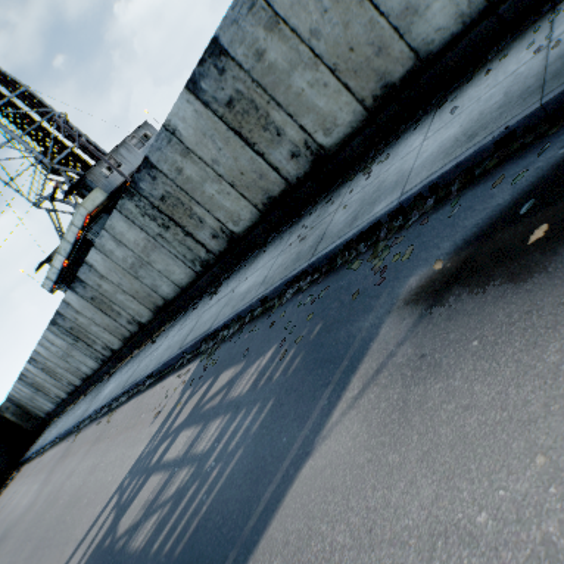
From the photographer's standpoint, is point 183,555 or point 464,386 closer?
point 464,386

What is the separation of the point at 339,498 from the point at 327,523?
0.61 feet

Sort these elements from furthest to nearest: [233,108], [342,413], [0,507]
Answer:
1. [0,507]
2. [233,108]
3. [342,413]

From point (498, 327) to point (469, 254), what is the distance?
113cm

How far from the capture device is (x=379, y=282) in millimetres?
5235

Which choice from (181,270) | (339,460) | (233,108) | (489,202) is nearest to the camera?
(339,460)

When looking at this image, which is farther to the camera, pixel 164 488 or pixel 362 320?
pixel 164 488

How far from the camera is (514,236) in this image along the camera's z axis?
372 cm

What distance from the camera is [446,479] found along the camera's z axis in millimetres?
2576

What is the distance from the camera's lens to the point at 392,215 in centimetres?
608

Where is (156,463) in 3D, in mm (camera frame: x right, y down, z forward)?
(-1964, 2887, 7343)

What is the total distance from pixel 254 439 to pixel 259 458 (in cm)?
43

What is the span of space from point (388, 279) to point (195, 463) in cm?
341

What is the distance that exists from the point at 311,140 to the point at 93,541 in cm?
794

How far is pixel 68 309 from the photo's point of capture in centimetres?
1932

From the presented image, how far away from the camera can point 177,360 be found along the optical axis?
11.6 m

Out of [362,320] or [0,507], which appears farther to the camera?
[0,507]

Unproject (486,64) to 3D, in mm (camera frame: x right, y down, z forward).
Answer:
(2982, -3124, 6951)

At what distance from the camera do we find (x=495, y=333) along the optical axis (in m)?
3.10

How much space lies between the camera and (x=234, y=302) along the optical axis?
9.94m

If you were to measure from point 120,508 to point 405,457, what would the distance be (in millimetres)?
5955

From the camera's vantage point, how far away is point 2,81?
35498 millimetres

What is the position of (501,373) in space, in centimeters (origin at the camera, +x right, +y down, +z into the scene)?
(136, 57, 281)
